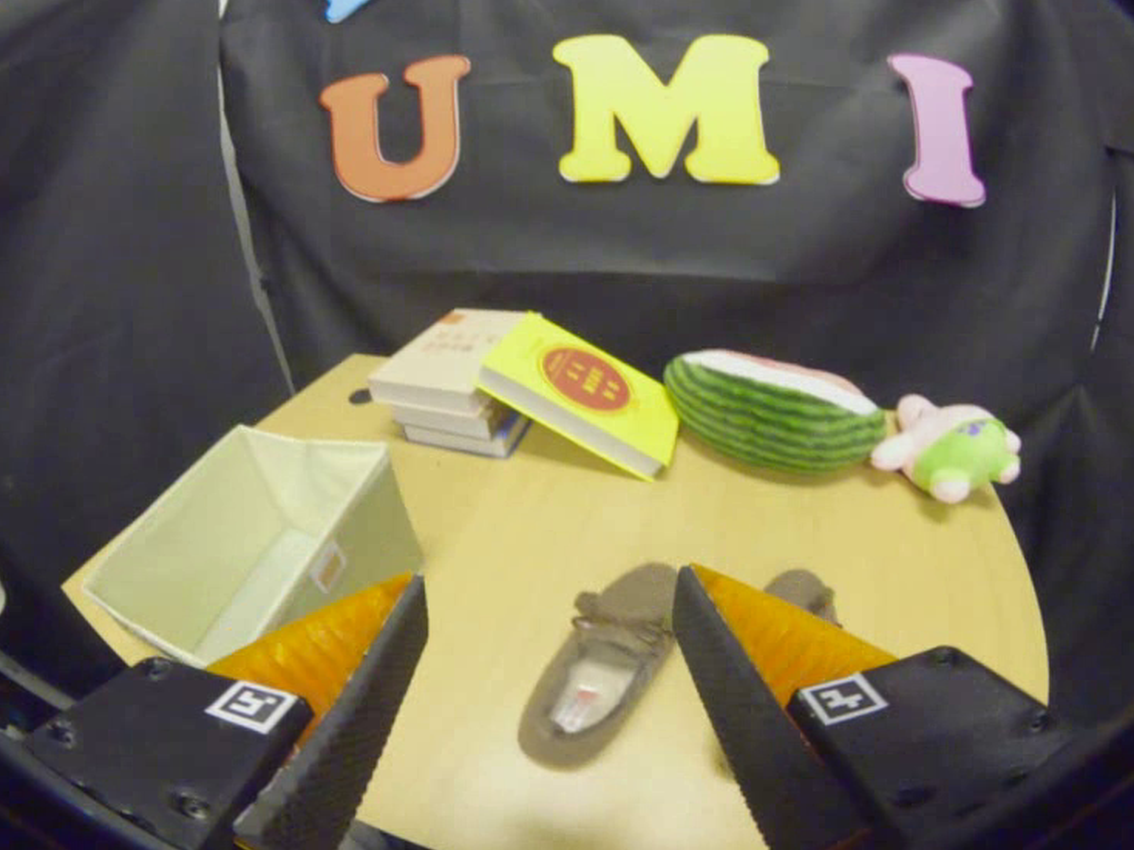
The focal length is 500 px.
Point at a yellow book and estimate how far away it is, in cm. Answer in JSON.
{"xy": [583, 394], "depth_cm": 62.6}
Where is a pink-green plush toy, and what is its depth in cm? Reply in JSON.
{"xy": [954, 448], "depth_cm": 42.0}
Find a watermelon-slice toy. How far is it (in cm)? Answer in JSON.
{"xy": [773, 410], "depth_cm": 53.5}
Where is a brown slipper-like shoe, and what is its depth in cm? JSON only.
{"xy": [598, 665], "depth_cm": 33.9}
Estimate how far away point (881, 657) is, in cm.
7.5
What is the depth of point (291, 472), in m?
0.45
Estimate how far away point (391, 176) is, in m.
0.82
